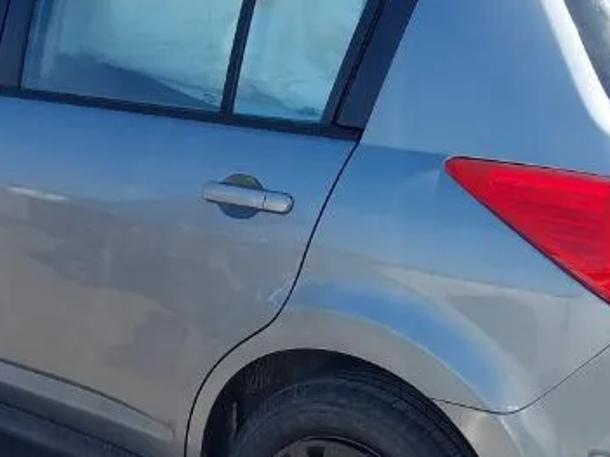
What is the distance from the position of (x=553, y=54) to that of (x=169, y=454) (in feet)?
4.58

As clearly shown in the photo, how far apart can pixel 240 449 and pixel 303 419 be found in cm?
25

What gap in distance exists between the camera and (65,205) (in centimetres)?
300

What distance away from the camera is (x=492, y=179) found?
2.40m

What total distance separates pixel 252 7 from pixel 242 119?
0.28m

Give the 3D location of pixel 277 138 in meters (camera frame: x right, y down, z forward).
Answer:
(-0.06, -0.21, 2.72)

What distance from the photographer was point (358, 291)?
2.52 m

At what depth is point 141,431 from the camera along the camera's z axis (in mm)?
3037

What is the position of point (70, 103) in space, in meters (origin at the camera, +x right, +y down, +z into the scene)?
(-0.62, -0.33, 3.11)

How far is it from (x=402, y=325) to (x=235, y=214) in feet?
1.65

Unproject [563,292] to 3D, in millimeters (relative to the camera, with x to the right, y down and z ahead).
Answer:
(506, 127, 2297)

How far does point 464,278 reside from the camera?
2394 millimetres

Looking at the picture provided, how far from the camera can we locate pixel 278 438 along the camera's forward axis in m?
2.74

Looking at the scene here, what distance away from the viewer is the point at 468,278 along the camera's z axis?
2.39m

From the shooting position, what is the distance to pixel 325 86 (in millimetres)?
2699

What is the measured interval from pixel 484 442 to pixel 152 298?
927mm

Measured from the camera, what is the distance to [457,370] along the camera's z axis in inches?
94.1

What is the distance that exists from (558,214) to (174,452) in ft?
4.02
